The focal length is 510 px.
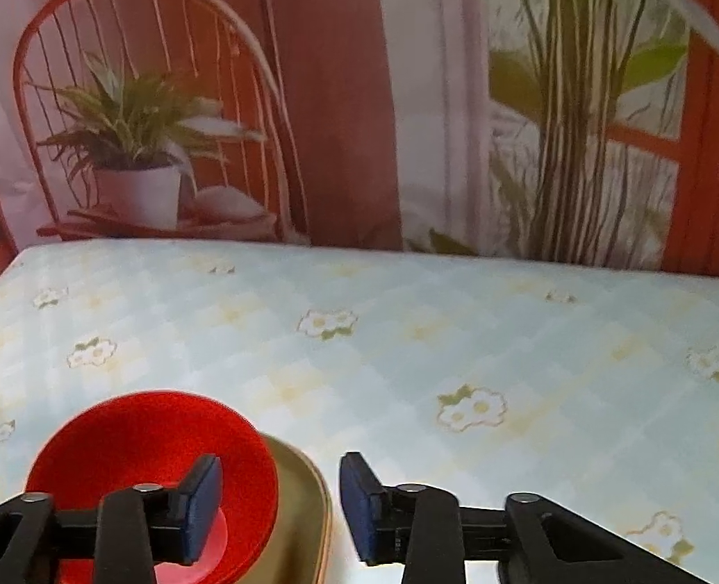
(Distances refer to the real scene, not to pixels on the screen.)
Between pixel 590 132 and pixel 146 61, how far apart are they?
0.468 m

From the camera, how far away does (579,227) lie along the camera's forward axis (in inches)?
19.55

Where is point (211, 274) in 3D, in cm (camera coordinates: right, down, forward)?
(-14.1, -1.8, 48.6)

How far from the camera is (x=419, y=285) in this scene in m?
0.447

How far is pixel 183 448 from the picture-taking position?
249mm

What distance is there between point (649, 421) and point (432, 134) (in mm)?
327

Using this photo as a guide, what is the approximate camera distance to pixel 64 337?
0.423m

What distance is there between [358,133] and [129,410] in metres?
0.371

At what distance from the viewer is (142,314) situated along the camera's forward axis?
0.441m

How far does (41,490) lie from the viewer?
7.52 inches

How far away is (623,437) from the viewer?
294mm

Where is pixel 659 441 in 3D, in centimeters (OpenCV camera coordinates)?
(19.8, 8.9, 28.6)

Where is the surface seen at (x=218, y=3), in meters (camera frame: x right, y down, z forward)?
(-0.129, -0.295, 0.453)

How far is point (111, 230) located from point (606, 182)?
62.8cm

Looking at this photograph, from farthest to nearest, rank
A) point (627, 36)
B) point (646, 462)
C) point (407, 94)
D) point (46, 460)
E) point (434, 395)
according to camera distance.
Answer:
1. point (407, 94)
2. point (627, 36)
3. point (434, 395)
4. point (646, 462)
5. point (46, 460)

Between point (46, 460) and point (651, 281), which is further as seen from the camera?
point (651, 281)

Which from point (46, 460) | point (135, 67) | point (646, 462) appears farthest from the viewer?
point (135, 67)

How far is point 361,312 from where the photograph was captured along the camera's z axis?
16.50 inches

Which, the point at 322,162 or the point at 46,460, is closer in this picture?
the point at 46,460

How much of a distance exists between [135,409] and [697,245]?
1.709 ft

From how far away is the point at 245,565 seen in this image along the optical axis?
182mm

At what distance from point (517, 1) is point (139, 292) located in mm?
446

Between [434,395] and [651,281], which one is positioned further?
[651,281]
